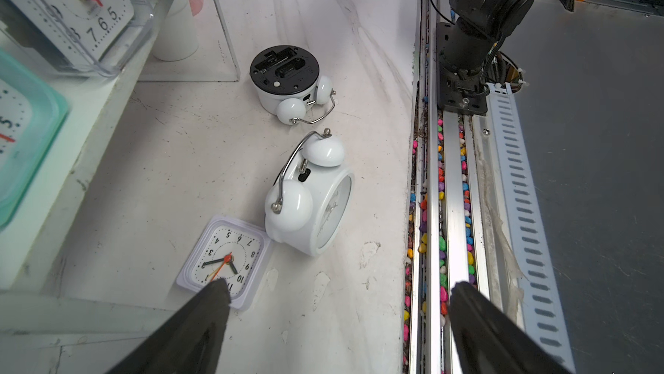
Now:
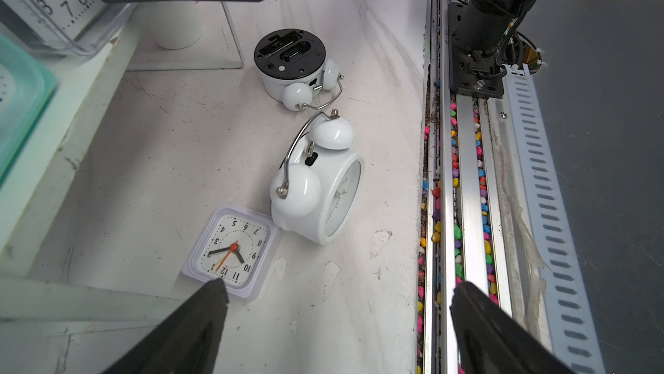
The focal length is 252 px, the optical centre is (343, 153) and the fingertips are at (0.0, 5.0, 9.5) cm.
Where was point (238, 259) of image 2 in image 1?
[231, 270]
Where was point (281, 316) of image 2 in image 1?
[273, 326]
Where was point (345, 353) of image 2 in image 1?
[334, 362]
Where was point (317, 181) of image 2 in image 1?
[309, 196]
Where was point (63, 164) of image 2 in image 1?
[74, 185]
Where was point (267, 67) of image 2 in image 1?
[263, 83]
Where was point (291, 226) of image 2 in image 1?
[284, 239]
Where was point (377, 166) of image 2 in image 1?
[367, 180]
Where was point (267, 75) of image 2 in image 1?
[262, 90]
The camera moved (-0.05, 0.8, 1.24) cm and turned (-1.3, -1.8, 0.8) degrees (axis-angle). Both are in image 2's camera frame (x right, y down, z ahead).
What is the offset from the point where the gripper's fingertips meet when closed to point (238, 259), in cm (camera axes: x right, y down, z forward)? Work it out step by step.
Match in image 1: (231, 270)
Lens distortion: small
With the camera's turn undone = (231, 270) rotated by (1.3, 1.8, -0.8) degrees = (243, 263)
Shift in x = 243 - 238 = 5 px, too small to triangulate
Estimated depth: about 21.5 cm
Right of the camera: about -9.0 cm
Down from the camera: about 8.5 cm
From the fingertips = (right, down, depth) - fingertips = (-9.0, 8.5, 21.5) - (0.0, 5.0, 9.5) = (-9.0, 3.5, 12.0) cm
Would the fingertips close on that exact spot? no
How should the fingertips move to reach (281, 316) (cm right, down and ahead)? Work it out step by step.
Match in image 1: (273, 326)
Lens distortion: small
With the camera's turn undone = (273, 326) rotated by (1.3, 1.8, -0.8) degrees = (285, 317)
Shift in x = 285 - 281 = 4 px, too small to triangulate
Estimated depth: about 21.6 cm
Right of the camera: about -5.3 cm
Down from the camera: about 13.1 cm
From the fingertips = (right, down, depth) - fingertips = (-5.3, 13.1, 21.6) - (0.0, 5.0, 9.5) = (-5.3, 8.1, 12.1) cm
Would the fingertips close on that exact spot? no
